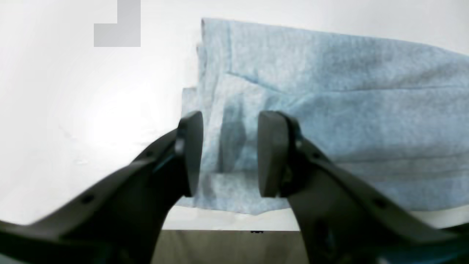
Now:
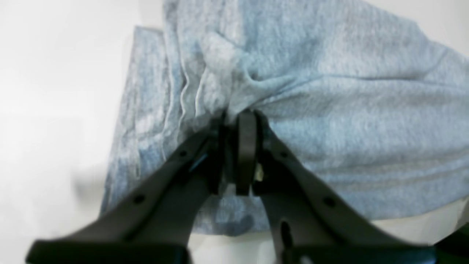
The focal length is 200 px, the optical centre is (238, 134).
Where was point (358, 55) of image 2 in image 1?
[348, 31]
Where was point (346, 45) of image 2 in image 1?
[338, 25]
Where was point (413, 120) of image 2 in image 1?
[407, 75]
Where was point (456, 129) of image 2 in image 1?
[457, 82]
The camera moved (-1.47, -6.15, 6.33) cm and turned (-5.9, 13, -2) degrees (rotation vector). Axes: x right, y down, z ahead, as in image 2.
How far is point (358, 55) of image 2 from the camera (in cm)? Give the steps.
In image 1: (348, 31)
Lens distortion: small
With the camera's turn undone = (348, 31) rotated by (5.9, -13, 2) degrees = (303, 18)
Shift in x = 303 - 358 = -55 px
Pixels from centre = 303 - 238 = 65 px
Depth = (focal length * move right - pixels from centre * move ahead) / shift = (200 * (-1.47) - 65 * 6.33) / (-55) = (-294 - 411.45) / (-55) = -705.45 / (-55) = 12.8 cm
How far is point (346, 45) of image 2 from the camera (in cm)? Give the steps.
In image 1: (338, 25)
Lens distortion: small
With the camera's turn undone = (338, 25) rotated by (5.9, -13, 2) degrees = (294, 10)
Shift in x = 294 - 346 = -52 px
Pixels from centre = 294 - 238 = 56 px
Depth = (focal length * move right - pixels from centre * move ahead) / shift = (200 * (-1.47) - 56 * 6.33) / (-52) = (-294 - 354.48) / (-52) = -648.48 / (-52) = 12.5 cm
